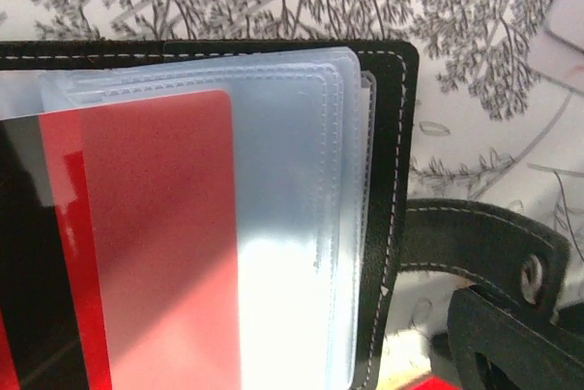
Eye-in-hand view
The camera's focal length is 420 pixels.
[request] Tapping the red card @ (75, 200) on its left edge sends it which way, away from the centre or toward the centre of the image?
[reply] toward the centre
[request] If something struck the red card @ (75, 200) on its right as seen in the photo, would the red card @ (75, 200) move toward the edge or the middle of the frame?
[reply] the edge
